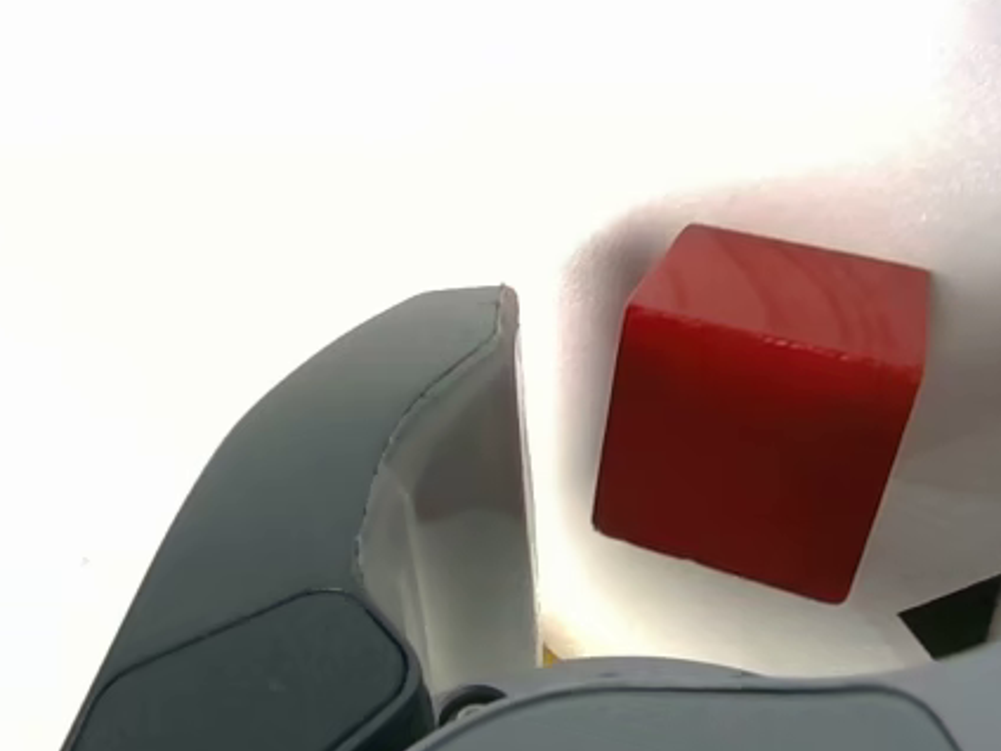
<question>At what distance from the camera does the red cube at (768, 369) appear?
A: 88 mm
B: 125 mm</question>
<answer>B</answer>
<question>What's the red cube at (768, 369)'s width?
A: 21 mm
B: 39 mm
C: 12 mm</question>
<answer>B</answer>
